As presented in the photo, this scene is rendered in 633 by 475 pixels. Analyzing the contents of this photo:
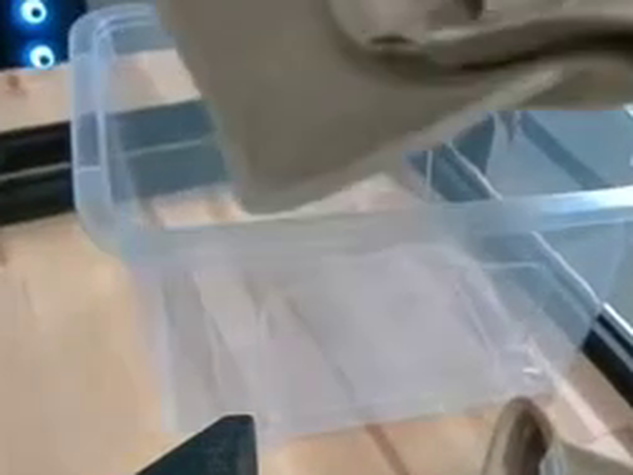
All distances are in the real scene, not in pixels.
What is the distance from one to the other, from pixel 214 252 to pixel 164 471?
20.7 cm

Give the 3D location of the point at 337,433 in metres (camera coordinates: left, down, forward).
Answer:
(-0.011, 0.099, 0.405)

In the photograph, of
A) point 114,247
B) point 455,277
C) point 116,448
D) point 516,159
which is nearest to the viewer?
point 114,247

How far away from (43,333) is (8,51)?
167.0 cm

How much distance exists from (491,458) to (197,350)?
0.138 meters

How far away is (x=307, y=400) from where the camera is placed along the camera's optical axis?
1.248ft

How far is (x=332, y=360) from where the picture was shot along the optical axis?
0.363 meters

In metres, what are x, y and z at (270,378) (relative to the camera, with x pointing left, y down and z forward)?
(0.020, 0.063, 0.364)

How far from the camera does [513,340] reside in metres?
0.382

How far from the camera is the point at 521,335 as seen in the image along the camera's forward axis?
1.248 feet

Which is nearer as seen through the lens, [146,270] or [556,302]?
[146,270]

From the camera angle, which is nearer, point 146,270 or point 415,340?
point 146,270

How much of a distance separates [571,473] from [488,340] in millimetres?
75

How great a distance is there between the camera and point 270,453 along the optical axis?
1.291 ft

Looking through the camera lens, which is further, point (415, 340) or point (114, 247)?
point (415, 340)

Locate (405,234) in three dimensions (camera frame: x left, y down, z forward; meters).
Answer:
(-0.034, -0.001, 0.305)

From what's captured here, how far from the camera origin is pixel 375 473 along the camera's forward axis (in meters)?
0.389

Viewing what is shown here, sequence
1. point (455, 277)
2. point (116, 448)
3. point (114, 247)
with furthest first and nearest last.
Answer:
point (116, 448) > point (455, 277) > point (114, 247)

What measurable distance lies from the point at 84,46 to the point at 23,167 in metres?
0.169

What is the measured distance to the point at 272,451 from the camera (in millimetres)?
395

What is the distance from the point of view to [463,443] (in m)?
0.404

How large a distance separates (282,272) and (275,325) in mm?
33

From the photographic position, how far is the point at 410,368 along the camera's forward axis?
1.246 ft
